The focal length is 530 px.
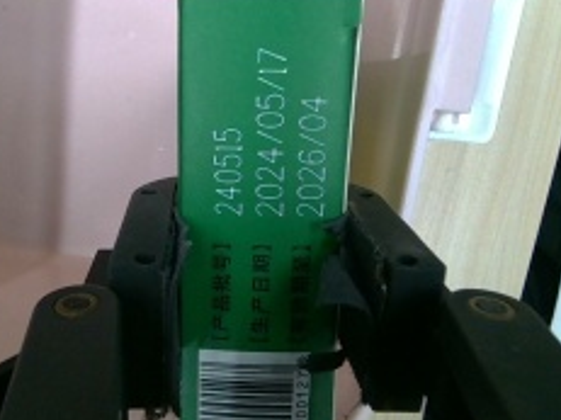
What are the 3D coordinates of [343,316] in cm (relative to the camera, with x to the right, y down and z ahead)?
(1.0, 1.8, 9.3)

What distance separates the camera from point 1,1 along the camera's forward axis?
0.676 feet

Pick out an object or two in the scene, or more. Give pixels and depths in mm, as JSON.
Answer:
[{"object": "green carton", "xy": [270, 207], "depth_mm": 91}]

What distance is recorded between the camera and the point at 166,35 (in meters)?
0.222

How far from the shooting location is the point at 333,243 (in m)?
0.093

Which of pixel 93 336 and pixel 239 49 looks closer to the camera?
pixel 93 336

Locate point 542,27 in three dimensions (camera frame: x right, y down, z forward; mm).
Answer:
(116, -82, 252)

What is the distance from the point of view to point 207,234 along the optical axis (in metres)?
0.091

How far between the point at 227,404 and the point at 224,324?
15 mm

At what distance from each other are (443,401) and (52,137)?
0.657ft

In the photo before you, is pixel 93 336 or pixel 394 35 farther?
pixel 394 35

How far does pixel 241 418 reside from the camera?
0.095m

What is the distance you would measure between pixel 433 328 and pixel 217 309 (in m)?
0.035

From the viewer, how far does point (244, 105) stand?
0.087 metres

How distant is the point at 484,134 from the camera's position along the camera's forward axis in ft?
0.474

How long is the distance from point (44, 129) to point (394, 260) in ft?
0.624

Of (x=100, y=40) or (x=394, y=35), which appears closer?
(x=394, y=35)

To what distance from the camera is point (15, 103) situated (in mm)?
216
